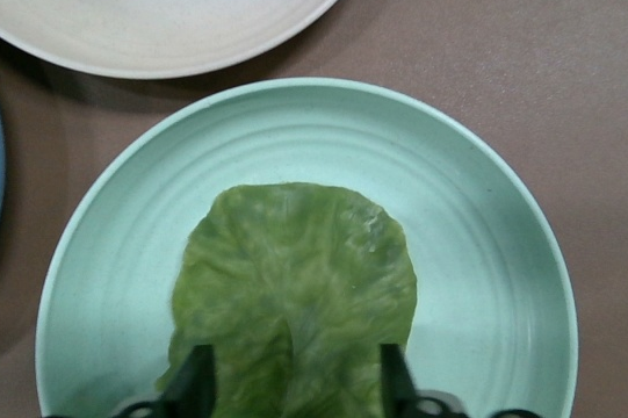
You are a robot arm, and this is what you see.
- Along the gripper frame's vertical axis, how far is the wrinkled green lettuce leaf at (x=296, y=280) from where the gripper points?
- up: 1.1 in
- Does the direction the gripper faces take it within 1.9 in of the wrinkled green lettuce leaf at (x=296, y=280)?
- yes
